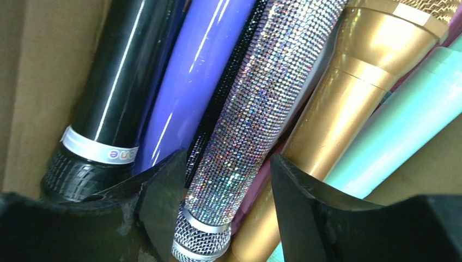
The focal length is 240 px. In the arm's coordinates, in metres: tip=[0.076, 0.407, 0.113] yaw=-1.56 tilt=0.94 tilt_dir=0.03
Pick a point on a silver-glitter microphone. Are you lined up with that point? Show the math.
Silver-glitter microphone: pixel (267, 93)
Going straight down, the gripper lands at: (227, 158)
Gap right in the picture ≈ 0.022 m
Gap up in the picture ≈ 0.037 m
Picture right, in the arm's axes = (cos(yaw), sin(yaw)) = (cos(-1.56), sin(-1.56)) = (0.011, -1.000)
Picture up, in the arm's axes = (-sin(yaw), cos(yaw)) = (1.000, 0.011)
Move = gap right · picture right + gap up · picture up = 0.022 · (0.011, -1.000) + 0.037 · (1.000, 0.011) = (0.037, -0.022) m
New position = tip + move = (0.076, 0.407) + (0.037, -0.022) = (0.113, 0.385) m
Distance to move = √(0.037² + (-0.022)²) = 0.043 m
Lined up (within 0.02 m)? 0.043 ≥ 0.02, so no
